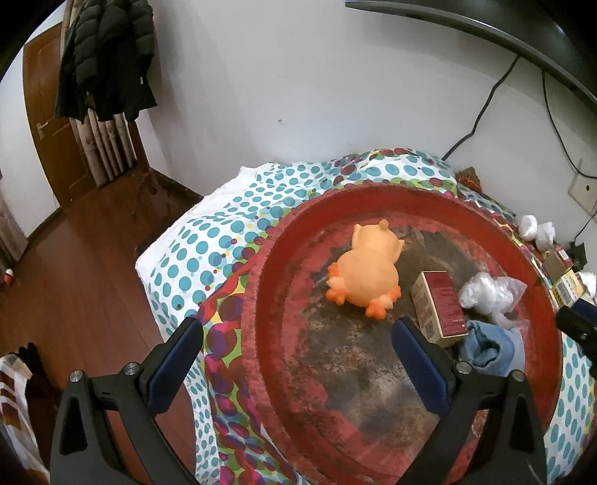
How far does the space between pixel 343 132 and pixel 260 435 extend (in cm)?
58.7

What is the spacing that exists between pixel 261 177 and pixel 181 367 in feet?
1.947

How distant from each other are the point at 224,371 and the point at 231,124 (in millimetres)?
817

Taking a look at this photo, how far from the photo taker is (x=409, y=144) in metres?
0.412

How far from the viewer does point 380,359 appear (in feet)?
0.506

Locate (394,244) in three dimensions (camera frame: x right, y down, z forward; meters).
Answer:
(0.082, -0.007, 0.183)

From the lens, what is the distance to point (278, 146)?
0.654 metres

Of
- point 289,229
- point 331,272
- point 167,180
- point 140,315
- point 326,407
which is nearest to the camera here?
point 326,407

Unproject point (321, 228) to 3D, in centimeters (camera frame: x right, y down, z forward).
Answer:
(2.5, -2.7, 24.5)

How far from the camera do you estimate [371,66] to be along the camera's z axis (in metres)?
0.343

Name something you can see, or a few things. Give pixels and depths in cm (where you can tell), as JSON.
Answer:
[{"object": "crumpled clear plastic bag", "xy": [485, 295]}, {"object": "blue cloth", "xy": [489, 347]}, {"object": "maroon box", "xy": [442, 302], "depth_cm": 15.2}, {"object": "round red tray", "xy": [261, 299]}, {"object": "orange animal toy", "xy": [368, 276], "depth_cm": 15.9}]

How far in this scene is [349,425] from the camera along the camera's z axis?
0.120m

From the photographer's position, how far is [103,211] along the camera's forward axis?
1.428 m

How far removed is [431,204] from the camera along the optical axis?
260 mm

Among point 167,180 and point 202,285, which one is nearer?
point 202,285

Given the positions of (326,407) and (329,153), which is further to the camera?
(329,153)

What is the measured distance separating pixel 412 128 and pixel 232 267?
0.449 m

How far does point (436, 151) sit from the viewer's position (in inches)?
14.94
